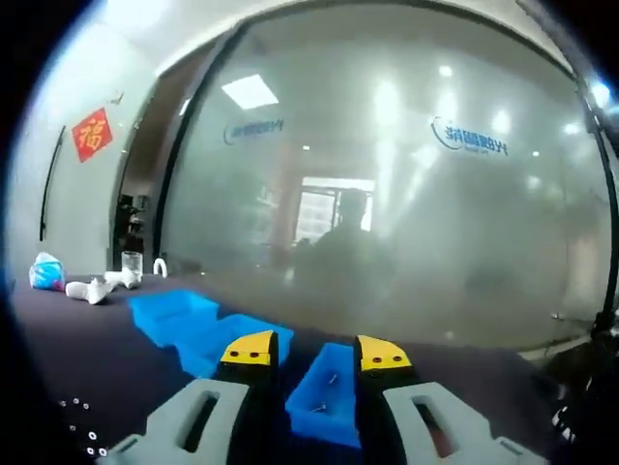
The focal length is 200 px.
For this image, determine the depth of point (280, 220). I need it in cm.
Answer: 51.6 centimeters
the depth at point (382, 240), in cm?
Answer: 44.7 centimeters
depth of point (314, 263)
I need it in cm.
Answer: 48.8 centimeters
